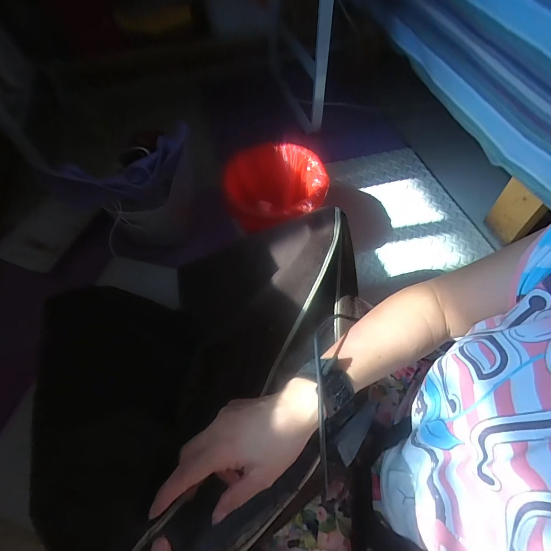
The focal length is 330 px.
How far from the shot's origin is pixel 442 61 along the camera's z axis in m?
0.534

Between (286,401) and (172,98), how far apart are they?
3.399 ft

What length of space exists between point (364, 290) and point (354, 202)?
0.252 metres

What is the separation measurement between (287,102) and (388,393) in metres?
0.926

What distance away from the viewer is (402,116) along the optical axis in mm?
879

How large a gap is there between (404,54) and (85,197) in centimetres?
68.1

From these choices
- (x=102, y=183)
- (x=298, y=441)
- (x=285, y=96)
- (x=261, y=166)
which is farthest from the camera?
(x=285, y=96)

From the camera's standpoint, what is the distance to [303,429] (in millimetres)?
295

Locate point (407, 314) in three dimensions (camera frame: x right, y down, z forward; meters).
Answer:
(0.144, 0.043, 0.358)

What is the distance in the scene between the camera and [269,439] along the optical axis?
0.286 metres

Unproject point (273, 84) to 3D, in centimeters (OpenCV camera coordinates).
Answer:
(-0.6, -58.9, 100.6)

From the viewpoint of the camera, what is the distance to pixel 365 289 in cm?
71.0

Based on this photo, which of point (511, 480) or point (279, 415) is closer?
point (511, 480)

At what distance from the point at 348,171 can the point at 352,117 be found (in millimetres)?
245

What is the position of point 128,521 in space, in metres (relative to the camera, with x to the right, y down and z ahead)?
(-0.130, 0.217, 0.289)

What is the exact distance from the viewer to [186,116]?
3.539ft

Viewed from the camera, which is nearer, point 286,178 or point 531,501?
point 531,501

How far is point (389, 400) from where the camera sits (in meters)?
0.458

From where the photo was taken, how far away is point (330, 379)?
12.12 inches

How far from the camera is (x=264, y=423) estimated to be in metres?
0.293

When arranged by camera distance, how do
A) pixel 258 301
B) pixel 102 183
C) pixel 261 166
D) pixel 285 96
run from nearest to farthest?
1. pixel 258 301
2. pixel 102 183
3. pixel 261 166
4. pixel 285 96

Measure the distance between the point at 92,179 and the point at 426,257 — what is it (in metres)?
0.703

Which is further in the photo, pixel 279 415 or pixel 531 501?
pixel 279 415
